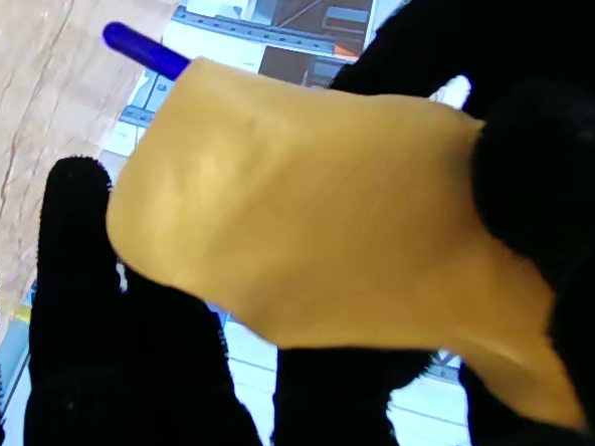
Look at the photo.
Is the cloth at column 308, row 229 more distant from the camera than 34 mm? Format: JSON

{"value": true}

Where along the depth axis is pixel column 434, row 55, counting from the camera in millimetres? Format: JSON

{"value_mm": 141}

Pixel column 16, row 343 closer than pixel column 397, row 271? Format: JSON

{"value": false}

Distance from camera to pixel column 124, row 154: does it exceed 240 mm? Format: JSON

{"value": true}

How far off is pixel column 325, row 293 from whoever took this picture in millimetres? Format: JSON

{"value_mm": 83}

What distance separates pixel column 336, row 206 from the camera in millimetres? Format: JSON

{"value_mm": 87}

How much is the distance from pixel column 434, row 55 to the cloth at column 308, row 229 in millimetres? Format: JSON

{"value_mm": 78}

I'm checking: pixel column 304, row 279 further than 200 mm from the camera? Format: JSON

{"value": false}

